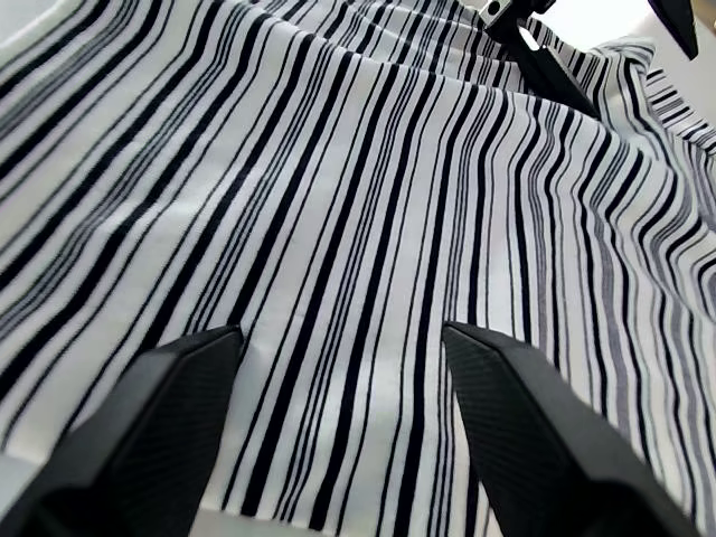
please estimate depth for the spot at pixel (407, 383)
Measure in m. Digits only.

0.109

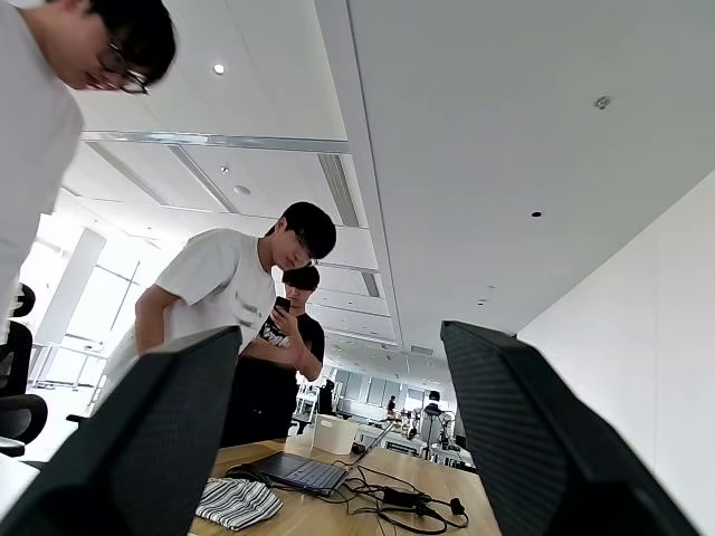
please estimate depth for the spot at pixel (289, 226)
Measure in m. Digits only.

1.063

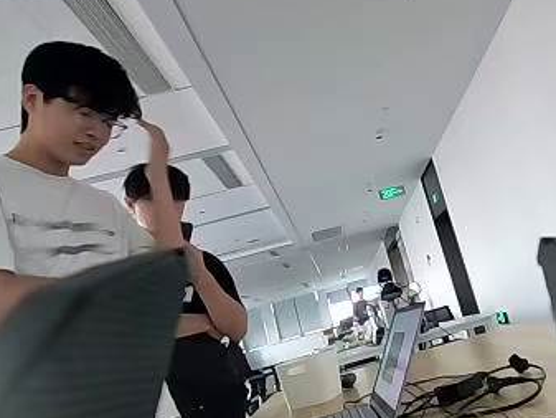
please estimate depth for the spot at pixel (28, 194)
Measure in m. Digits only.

0.939

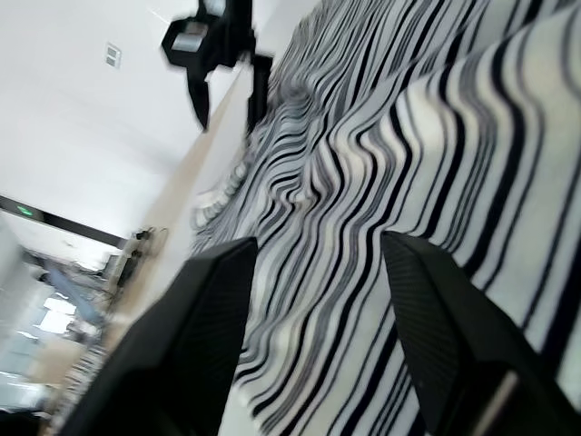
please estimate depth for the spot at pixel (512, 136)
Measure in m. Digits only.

0.119

